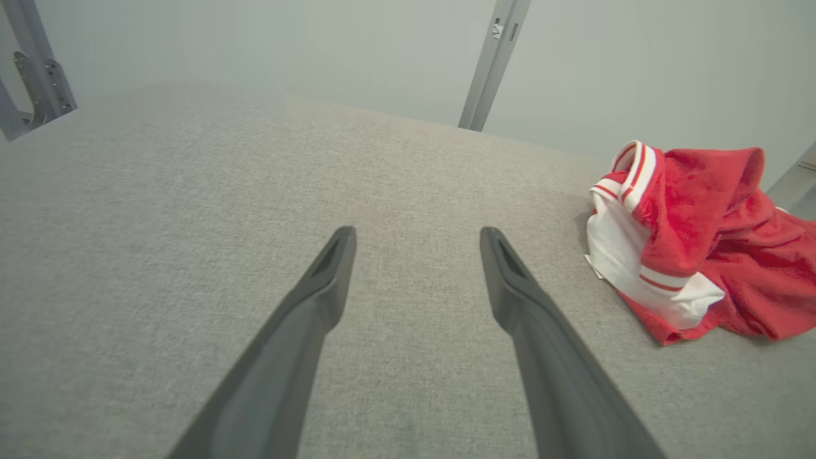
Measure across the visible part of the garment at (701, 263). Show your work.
True span ≈ 14.5 cm
Opposite edges: (701, 150), (701, 335)
Apparent span = 335 − 150 = 185 px
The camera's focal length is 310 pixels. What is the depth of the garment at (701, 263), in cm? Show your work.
Distance = focal length × true span / apparent span = 310 × 14.5 / 185 = 24.3 cm
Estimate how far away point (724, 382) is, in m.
0.207
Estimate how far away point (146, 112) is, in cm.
30.0
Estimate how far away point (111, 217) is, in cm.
19.8
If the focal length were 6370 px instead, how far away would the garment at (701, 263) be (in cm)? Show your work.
Distance = focal length × true span / apparent span = 6370 × 14.5 / 185 = 499.3 cm
